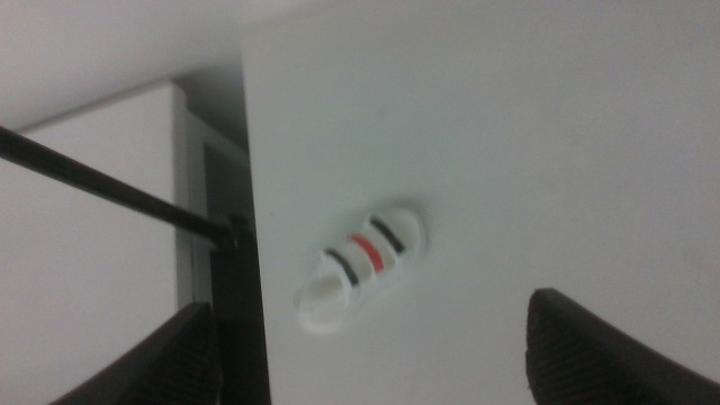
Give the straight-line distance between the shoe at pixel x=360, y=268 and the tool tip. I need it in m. Approximately 0.267 m
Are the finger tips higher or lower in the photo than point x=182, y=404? Higher
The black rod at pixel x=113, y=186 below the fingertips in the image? No
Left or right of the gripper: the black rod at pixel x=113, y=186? Left
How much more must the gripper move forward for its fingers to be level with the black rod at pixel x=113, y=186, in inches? Approximately 10.8 in
